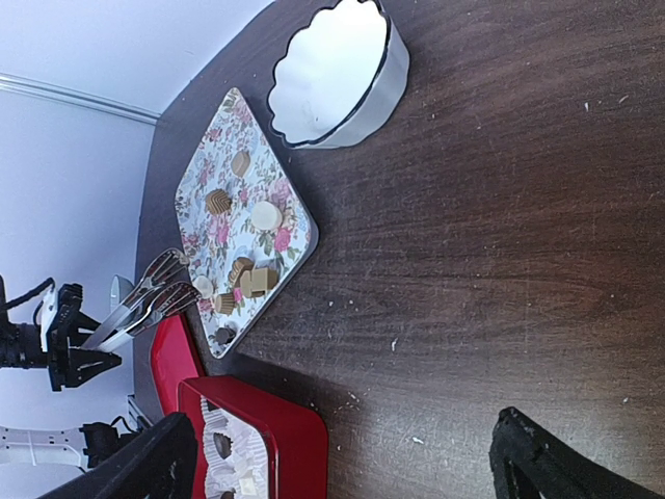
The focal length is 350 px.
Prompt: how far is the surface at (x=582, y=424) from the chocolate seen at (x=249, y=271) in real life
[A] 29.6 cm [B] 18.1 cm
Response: A

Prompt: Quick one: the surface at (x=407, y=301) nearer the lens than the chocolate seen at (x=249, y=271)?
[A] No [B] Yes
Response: B

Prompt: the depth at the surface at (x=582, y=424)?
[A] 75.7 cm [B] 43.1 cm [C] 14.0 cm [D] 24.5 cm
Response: C

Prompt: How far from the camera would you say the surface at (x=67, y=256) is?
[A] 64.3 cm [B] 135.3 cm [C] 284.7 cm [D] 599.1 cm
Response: A

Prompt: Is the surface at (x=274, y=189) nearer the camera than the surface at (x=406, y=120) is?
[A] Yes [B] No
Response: B

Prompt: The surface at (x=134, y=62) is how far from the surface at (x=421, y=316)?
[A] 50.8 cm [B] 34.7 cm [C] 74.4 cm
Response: C

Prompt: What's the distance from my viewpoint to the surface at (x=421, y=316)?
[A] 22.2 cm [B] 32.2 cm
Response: A

